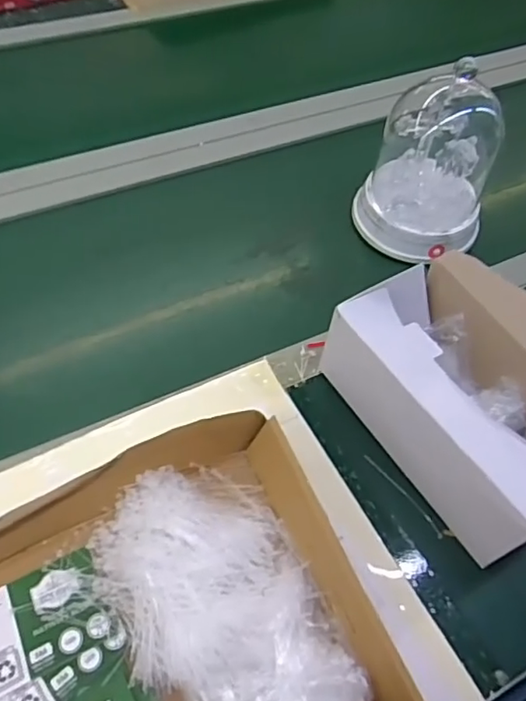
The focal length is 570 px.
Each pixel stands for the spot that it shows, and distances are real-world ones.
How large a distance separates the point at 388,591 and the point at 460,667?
0.236 feet

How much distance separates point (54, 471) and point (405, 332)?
326 millimetres

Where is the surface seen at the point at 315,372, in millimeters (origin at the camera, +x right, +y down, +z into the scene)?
(53, 22, 573)

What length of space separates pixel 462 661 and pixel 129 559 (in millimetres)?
264

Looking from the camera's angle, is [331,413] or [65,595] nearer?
[65,595]

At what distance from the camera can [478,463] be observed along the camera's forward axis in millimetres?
424

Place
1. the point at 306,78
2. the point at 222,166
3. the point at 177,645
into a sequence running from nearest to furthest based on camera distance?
the point at 177,645
the point at 222,166
the point at 306,78

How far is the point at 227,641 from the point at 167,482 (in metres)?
0.129

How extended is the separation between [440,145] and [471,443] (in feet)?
1.255

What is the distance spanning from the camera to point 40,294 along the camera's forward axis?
0.745 meters

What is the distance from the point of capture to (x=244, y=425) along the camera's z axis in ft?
1.596

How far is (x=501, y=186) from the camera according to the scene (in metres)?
2.208

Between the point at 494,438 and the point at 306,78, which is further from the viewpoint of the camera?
the point at 306,78

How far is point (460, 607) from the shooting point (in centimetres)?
46.3

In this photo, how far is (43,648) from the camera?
0.419 m

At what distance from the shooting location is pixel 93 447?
515mm

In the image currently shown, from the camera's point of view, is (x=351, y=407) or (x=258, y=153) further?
(x=258, y=153)

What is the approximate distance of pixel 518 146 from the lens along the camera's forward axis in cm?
209.8

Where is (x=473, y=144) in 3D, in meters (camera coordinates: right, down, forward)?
(0.232, -0.227, 0.617)

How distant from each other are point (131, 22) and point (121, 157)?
12.68 inches

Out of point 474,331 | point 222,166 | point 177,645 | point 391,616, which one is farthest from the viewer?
point 222,166

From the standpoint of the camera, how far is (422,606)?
17.98 inches

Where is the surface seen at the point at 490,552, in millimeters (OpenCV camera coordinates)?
(182, 161, 458)
